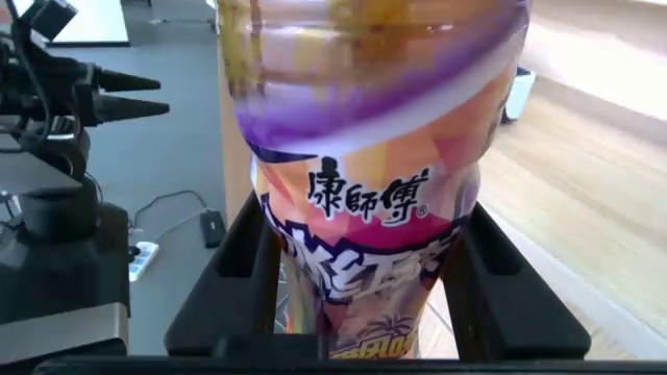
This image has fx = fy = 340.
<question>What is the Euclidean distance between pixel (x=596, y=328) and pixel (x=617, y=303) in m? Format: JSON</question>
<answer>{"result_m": 0.034}</answer>
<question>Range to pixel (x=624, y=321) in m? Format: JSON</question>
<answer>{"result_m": 0.226}</answer>
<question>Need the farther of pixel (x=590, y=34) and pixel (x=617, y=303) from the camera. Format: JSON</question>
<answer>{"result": "pixel (x=590, y=34)"}</answer>
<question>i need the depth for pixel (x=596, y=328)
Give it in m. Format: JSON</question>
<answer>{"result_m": 0.220}</answer>
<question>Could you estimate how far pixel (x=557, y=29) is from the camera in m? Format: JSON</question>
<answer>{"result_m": 0.642}</answer>
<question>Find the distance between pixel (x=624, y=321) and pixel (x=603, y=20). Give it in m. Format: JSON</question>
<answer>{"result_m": 0.576}</answer>
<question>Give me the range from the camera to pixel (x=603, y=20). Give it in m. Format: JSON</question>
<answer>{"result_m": 0.576}</answer>
